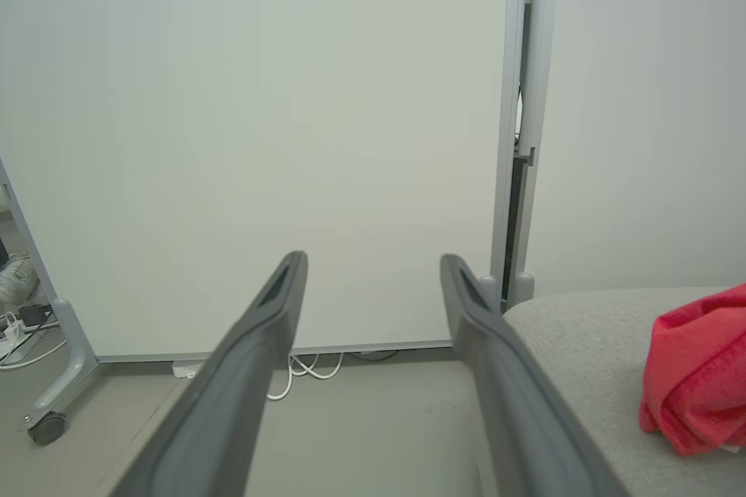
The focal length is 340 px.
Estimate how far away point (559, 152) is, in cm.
62.3
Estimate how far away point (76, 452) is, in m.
0.65
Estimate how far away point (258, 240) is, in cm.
69.2
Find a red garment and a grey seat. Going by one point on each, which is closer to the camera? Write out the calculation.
Red garment: at (725, 377), depth: about 19.5 cm
Grey seat: at (584, 330), depth: about 36.9 cm
Comparison: 19.5 < 36.9
Closer: red garment
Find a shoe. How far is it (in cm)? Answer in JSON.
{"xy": [10, 288], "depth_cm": 105.7}
